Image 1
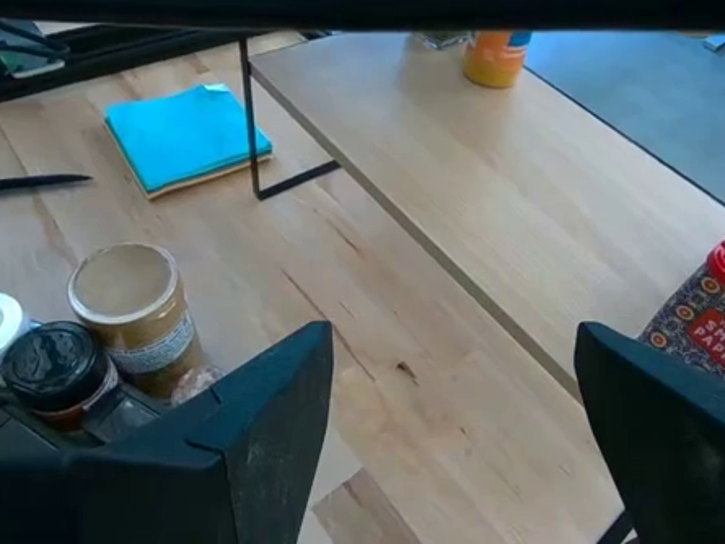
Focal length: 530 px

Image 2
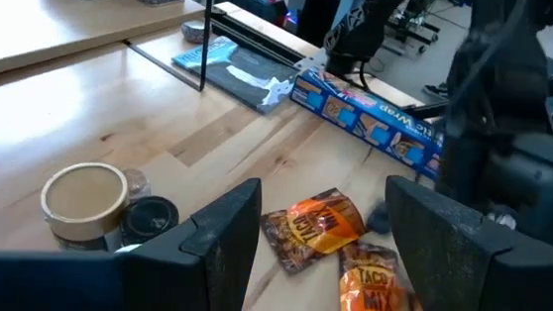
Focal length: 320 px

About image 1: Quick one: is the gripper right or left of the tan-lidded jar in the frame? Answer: right
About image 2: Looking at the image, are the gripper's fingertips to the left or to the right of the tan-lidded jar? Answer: right
